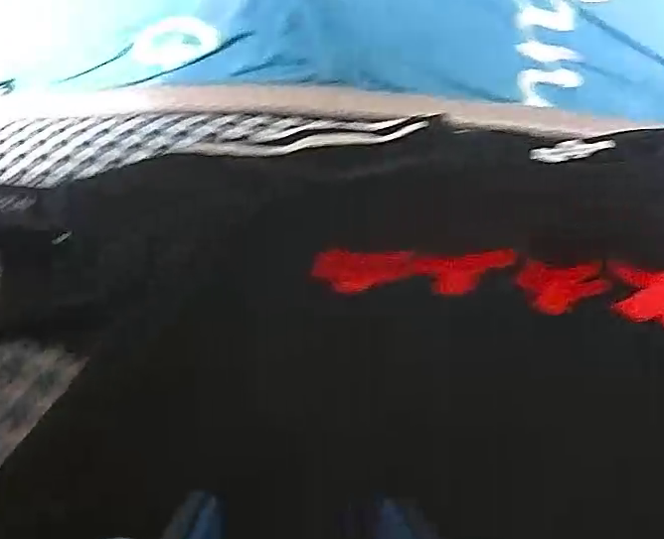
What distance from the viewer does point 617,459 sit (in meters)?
0.229

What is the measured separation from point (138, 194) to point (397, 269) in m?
0.151

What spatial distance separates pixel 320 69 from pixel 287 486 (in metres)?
0.343

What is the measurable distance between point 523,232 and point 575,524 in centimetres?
15.6

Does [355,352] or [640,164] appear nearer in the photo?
[355,352]

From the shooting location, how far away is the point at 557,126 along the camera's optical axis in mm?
430

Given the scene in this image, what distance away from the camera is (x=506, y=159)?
38.7cm

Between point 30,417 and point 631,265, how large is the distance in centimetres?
26.8

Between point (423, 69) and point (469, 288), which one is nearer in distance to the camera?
point (469, 288)

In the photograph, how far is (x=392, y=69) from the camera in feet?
1.605

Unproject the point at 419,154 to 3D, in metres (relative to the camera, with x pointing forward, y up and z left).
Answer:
(0.404, 0.064, -0.048)

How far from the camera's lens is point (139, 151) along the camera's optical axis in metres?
0.489

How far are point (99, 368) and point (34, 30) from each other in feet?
1.447

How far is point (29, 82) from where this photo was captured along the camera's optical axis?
0.630 meters

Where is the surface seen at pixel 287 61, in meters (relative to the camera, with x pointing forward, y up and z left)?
(0.517, 0.150, 0.030)

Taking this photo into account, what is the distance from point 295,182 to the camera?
1.301ft

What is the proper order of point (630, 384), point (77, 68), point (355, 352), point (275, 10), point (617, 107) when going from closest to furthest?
point (630, 384) → point (355, 352) → point (617, 107) → point (275, 10) → point (77, 68)

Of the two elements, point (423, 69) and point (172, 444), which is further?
point (423, 69)

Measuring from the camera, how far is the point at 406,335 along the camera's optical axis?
11.55 inches

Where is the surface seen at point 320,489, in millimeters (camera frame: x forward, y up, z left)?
(236, -72, 3)

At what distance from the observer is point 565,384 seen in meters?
0.260

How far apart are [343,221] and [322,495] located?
0.528 feet

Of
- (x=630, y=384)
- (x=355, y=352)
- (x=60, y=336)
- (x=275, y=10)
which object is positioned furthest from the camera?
(x=275, y=10)
